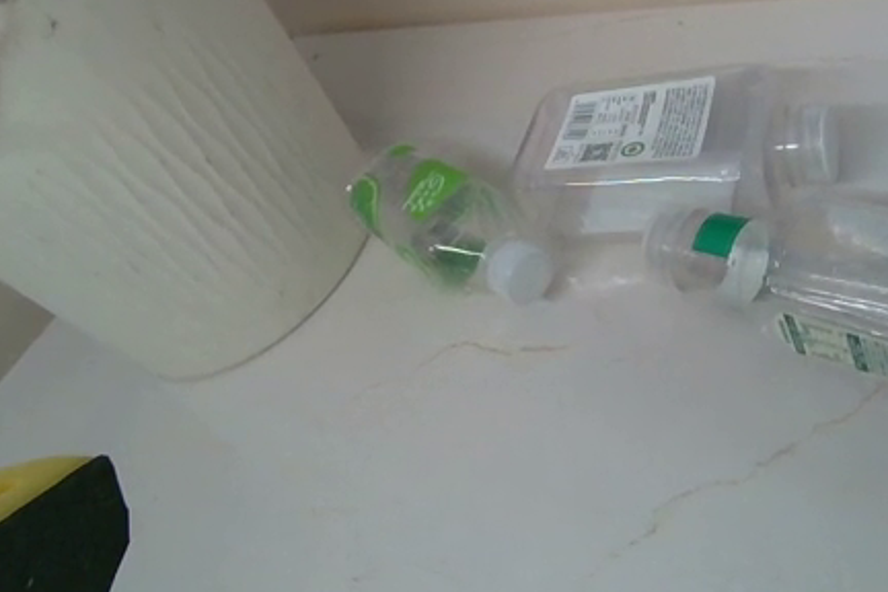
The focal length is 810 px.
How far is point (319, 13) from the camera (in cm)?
79.0
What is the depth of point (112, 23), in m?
0.382
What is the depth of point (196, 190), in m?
0.437
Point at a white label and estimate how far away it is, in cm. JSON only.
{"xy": [640, 124], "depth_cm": 42.7}
